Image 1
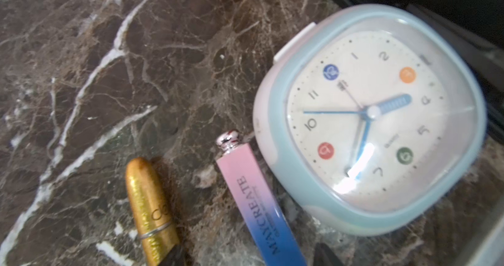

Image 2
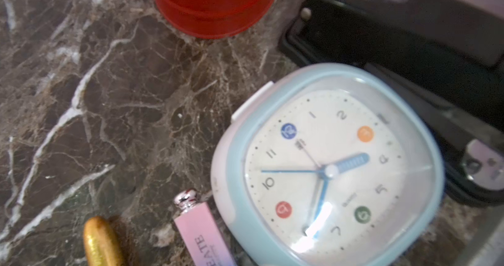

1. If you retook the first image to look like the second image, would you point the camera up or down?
up
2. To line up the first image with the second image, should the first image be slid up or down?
down
